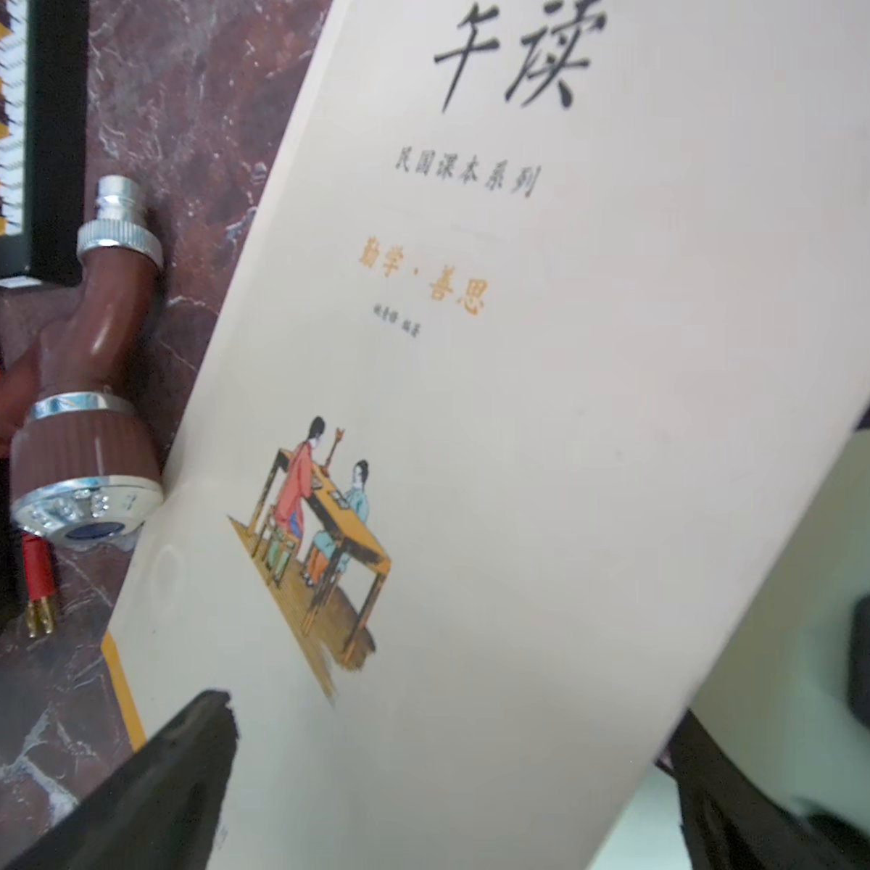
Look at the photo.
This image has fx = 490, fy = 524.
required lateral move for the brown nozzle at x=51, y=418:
left
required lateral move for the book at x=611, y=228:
right
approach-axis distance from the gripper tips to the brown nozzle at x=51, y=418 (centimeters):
7.2
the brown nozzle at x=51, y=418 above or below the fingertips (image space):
above
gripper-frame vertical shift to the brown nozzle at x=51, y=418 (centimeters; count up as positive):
2.4
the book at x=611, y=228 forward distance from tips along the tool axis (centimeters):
3.6
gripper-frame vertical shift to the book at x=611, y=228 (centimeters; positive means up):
7.9
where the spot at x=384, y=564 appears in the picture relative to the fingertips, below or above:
above
